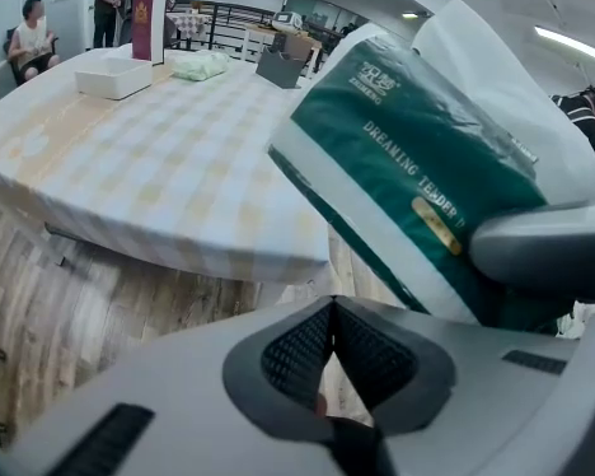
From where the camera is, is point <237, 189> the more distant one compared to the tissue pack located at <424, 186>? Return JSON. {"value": true}
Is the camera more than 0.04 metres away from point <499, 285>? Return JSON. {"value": true}
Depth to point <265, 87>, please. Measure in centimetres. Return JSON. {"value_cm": 49}
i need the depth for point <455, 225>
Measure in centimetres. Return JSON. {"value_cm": 7}
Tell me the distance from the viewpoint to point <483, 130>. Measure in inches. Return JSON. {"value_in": 2}
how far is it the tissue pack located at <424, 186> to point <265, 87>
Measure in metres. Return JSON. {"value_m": 0.62}
